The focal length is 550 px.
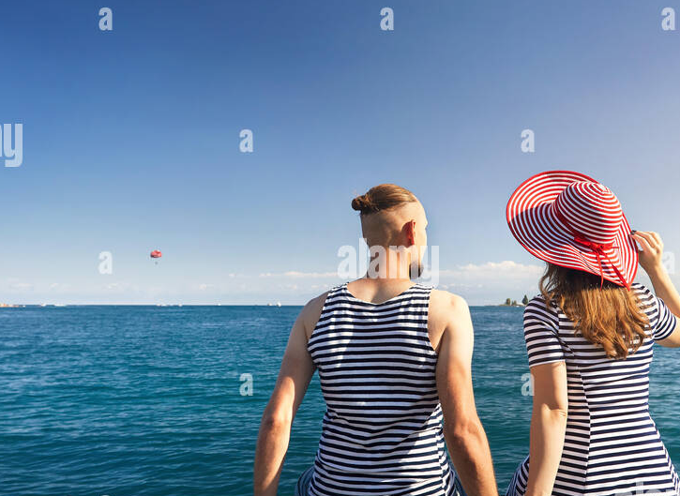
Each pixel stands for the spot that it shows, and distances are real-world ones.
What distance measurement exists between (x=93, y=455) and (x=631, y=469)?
11.6 meters

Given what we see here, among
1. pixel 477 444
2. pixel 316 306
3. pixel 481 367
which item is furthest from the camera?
pixel 481 367

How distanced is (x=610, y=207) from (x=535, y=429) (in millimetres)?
1031

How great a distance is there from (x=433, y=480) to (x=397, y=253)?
110 centimetres

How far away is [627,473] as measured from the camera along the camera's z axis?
239 cm

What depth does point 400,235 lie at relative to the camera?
8.30ft

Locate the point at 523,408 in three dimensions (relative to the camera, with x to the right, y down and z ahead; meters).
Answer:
(5.24, 4.56, 14.92)

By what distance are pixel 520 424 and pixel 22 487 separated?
34.3 feet

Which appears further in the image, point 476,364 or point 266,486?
point 476,364

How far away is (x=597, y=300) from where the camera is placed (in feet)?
7.67

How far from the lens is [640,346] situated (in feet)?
7.88

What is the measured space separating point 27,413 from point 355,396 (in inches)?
669

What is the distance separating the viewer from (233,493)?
362 inches

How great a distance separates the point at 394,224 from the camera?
2.53 m

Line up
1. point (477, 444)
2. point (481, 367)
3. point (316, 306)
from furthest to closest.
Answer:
point (481, 367) → point (316, 306) → point (477, 444)

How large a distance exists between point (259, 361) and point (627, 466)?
2921cm

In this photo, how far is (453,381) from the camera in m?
2.28

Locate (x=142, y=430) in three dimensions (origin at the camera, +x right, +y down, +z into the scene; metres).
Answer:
(-4.79, 4.51, 13.60)

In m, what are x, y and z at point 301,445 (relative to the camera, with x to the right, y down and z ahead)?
(-0.80, 4.27, 11.64)

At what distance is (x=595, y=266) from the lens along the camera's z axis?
2370 mm

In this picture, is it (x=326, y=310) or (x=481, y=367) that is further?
(x=481, y=367)

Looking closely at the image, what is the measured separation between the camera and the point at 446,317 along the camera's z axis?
7.82 feet

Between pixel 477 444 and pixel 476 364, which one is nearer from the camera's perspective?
pixel 477 444
